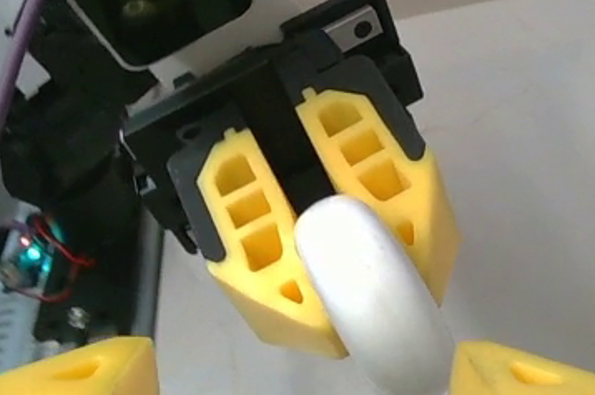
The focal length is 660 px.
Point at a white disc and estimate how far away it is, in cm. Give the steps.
Position in the image: (388, 319)
Edge pixels: (334, 324), (419, 276)
Size in the image = √((419 − 334)² + (324 − 276)²) = 98 px
Real size ≈ 1.9 cm
Depth = focal length × real size / size in the image = 660 × 1.9 / 98 = 12.8 cm
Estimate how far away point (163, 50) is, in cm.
17.3
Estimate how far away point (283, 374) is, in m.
0.393
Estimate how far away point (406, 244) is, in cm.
15.7
